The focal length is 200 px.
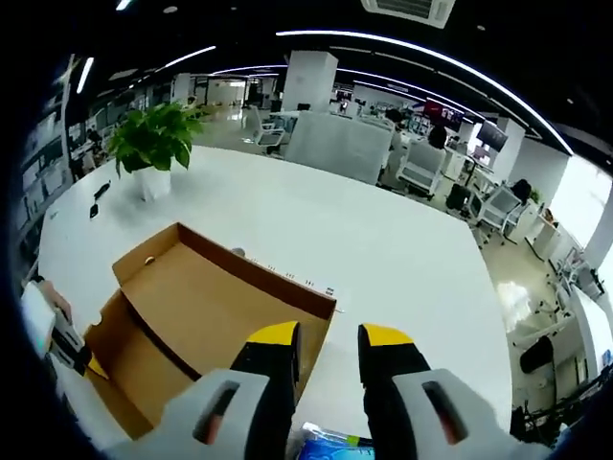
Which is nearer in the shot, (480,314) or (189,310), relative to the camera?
(189,310)

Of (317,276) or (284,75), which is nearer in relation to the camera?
(317,276)

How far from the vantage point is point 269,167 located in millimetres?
808

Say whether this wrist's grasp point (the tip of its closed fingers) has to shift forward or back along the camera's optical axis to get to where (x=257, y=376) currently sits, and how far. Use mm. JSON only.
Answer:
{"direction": "back", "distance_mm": 71}

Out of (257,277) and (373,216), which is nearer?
(257,277)

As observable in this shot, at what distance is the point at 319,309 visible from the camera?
0.813ft

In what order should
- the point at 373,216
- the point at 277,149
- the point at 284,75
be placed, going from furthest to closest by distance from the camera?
the point at 284,75, the point at 277,149, the point at 373,216

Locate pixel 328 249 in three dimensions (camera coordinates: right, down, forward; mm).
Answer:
(14, 38, 471)

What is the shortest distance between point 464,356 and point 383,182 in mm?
2567

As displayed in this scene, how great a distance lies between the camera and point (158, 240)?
9.97 inches

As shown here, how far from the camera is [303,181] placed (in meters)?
0.740

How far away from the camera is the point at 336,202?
65.6 cm

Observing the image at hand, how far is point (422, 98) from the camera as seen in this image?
12.923 ft

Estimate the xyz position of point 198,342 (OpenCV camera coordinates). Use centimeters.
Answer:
(-14.1, 12.5, 17.4)

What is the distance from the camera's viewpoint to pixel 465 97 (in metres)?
3.314

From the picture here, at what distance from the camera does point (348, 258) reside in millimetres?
458

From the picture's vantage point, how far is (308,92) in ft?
14.010

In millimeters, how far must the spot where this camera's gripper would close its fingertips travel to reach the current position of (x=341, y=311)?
235

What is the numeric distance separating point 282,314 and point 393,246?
1.232 feet

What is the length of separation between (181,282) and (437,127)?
272.3cm

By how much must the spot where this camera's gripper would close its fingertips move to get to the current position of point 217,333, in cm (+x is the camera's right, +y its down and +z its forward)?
(-13.3, 6.2, 6.4)

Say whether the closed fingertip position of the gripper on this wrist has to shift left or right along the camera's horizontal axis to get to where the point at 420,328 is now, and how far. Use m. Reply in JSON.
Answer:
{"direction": "right", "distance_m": 0.182}

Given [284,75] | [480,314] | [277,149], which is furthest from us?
[284,75]

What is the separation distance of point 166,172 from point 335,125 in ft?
2.390

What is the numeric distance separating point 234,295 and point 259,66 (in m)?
6.017

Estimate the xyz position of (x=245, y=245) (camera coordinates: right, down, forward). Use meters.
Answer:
(-0.172, 0.028, 0.432)

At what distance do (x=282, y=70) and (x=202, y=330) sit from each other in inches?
230.42
